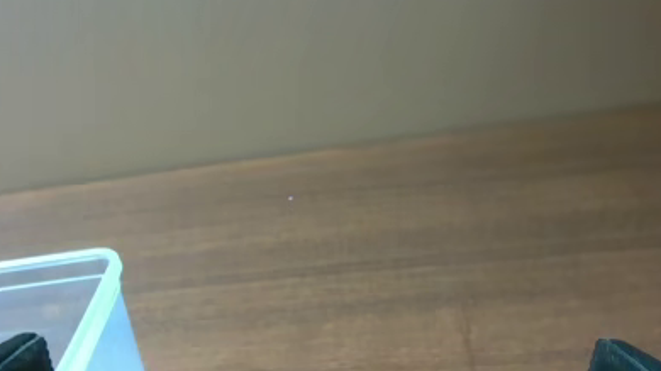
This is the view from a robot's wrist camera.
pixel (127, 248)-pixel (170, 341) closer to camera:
Pixel (170, 341)
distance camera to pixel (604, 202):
45.9 cm
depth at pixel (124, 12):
55.1 cm
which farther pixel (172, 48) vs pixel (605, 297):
Pixel (172, 48)
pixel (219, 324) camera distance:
39.5 cm
